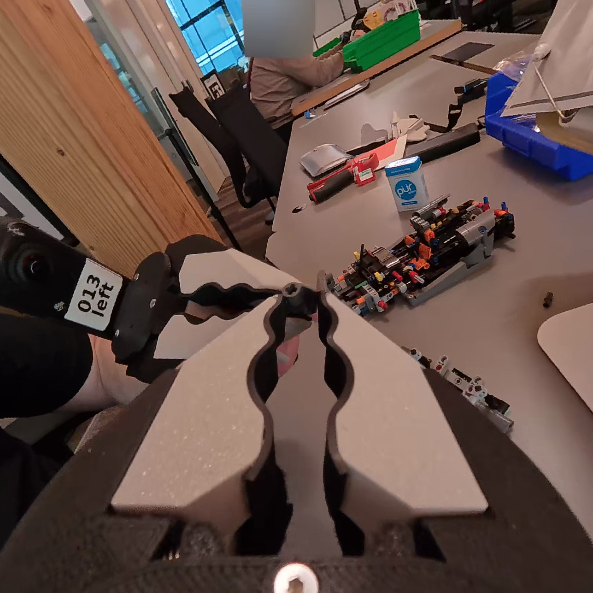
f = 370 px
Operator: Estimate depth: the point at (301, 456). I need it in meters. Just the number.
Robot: 0.323
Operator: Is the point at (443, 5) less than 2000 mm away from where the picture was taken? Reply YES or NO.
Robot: NO
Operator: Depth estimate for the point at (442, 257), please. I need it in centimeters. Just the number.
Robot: 42.5
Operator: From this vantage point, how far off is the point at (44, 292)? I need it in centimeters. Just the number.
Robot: 21.0
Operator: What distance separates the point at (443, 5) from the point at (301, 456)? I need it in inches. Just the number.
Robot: 232.4
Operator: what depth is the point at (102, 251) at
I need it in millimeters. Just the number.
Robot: 708
